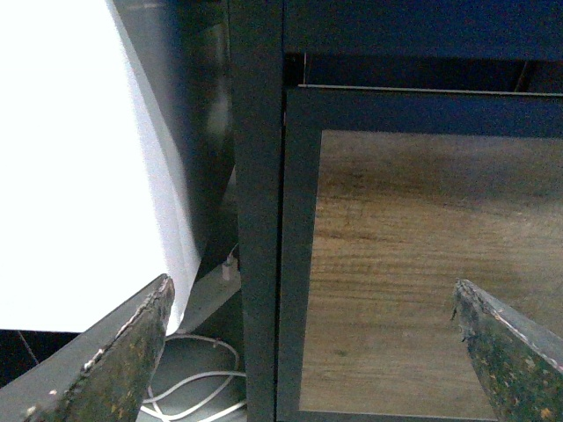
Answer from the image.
[request] Which is farther away in this picture, pixel (x=431, y=267) or pixel (x=304, y=352)?
[reply] Pixel (x=304, y=352) is further away.
[request] What's the distance from my viewpoint to the wooden tier at (x=422, y=265)?
[reply] Depth: 31.7 cm.
[request] Can you tell if pixel (x=140, y=331) is more than 4 cm away from the camera? Return a boolean.
[reply] true
[request] Would you say pixel (x=361, y=224) sits under 60 cm away from the camera? Return a boolean.
[reply] true
[request] Is pixel (x=317, y=163) nearer to the camera than pixel (x=537, y=246), or the other way round?
[reply] Pixel (x=317, y=163) sits closer.
[request] Pixel (x=438, y=201) is less than 10 cm from camera, true? Return a boolean.
[reply] false
[request] How distant is pixel (x=537, y=246) from the wooden tier at (x=422, y=265)?
[reply] roughly 10.0 cm
